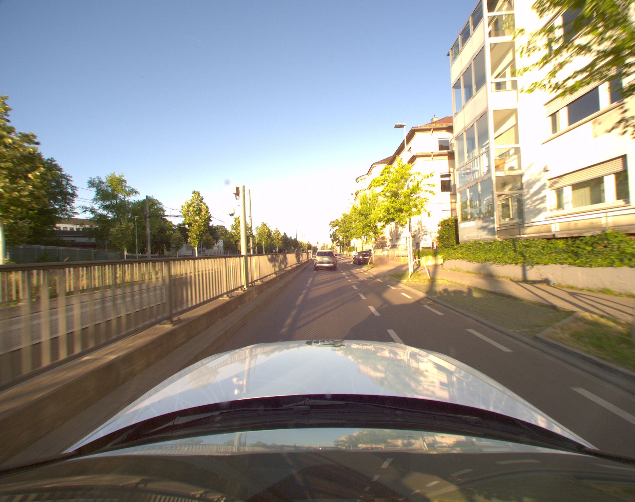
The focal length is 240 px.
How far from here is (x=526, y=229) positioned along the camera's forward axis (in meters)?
9.12

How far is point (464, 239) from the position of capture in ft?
43.3

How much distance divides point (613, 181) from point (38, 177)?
1808 cm

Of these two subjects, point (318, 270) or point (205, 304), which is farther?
point (318, 270)

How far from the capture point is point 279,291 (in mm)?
8938

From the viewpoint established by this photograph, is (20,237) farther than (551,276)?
Yes

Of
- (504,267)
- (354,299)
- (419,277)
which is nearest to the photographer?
(354,299)

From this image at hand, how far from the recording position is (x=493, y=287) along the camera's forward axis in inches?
305

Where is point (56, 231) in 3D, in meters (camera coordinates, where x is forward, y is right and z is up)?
(41.43, -46.19, 3.10)

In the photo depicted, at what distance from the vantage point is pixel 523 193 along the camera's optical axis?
10.7 meters

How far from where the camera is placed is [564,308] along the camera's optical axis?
16.9ft

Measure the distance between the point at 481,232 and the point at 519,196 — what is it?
7.08 ft

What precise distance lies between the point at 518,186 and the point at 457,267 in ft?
15.1

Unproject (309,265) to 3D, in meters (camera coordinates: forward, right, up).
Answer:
(25.57, -1.38, -1.65)

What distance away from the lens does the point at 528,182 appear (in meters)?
10.5

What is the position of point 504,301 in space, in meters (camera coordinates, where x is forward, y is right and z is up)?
(6.27, 4.83, -1.34)

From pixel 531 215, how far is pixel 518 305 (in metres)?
6.97

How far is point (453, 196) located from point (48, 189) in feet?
85.5

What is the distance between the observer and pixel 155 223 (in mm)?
62920

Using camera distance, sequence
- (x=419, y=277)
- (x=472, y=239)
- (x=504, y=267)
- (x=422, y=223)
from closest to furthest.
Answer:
(x=504, y=267)
(x=419, y=277)
(x=472, y=239)
(x=422, y=223)

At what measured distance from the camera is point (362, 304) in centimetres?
673

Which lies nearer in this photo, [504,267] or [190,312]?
[190,312]

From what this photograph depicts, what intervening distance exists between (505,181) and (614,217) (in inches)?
248
